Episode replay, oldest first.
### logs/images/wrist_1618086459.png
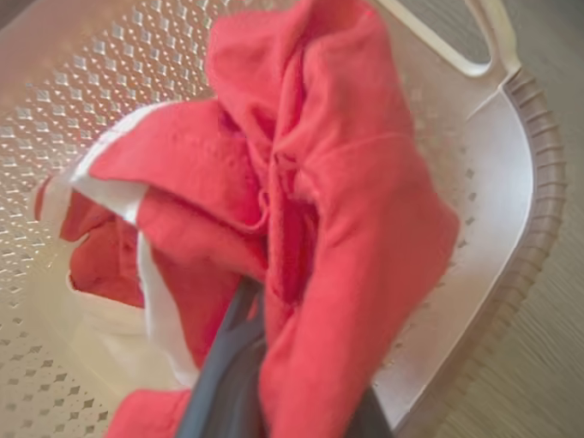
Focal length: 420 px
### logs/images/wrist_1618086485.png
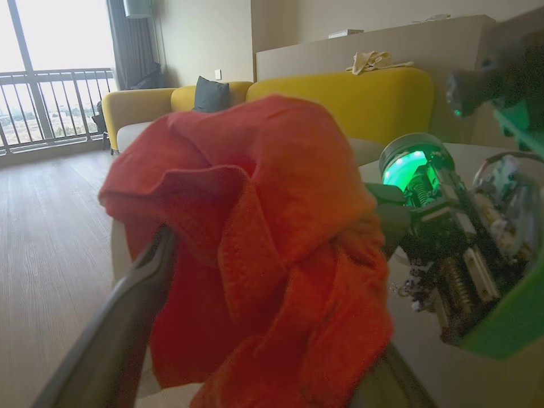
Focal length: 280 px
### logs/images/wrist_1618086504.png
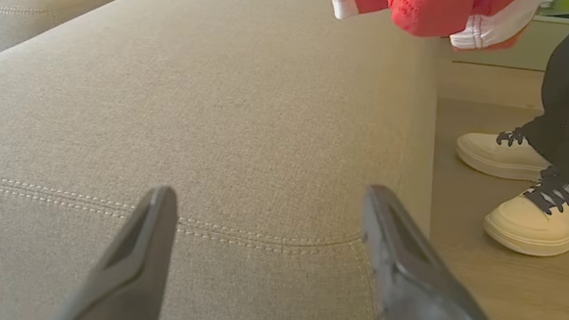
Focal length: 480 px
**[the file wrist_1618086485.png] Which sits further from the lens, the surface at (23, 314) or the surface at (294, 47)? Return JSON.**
{"estimate": "surface at (294, 47)"}

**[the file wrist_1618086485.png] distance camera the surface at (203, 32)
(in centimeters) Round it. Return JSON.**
{"estimate_cm": 250}

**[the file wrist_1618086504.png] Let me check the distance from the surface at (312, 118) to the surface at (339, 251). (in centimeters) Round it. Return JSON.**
{"estimate_cm": 13}

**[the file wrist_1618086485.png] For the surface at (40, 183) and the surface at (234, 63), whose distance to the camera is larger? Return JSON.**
{"estimate": "surface at (234, 63)"}

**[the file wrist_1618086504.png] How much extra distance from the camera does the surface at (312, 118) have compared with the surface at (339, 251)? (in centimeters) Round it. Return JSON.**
{"estimate_cm": 8}

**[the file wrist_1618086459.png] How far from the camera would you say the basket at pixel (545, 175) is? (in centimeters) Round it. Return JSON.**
{"estimate_cm": 17}

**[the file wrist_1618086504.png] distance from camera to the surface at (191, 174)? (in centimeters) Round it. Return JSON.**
{"estimate_cm": 38}

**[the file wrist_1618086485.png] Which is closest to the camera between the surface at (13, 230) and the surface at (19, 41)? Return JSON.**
{"estimate": "surface at (13, 230)"}

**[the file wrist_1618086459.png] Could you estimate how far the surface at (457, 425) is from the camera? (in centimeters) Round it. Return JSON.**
{"estimate_cm": 32}

